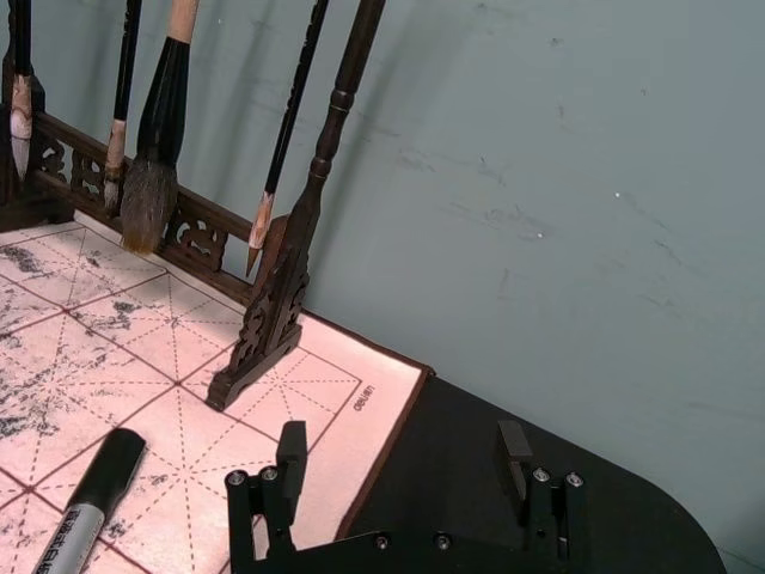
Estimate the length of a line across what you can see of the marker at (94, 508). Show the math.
Real span ~ 1.9 cm
Endpoints: (72, 496), (109, 517)
Apparent span = sqrt((109 - 72)**2 + (517 - 496)**2) = 43 px
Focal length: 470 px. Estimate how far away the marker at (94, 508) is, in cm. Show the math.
Depth = focal length * real span / apparent span = 470 * 1.9 / 43 = 20.8 cm
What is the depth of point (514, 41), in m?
0.328
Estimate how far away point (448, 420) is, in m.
0.366
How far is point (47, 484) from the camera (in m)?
0.224
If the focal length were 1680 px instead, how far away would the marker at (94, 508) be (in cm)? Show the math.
Depth = focal length * real span / apparent span = 1680 * 1.9 / 43 = 74.2 cm
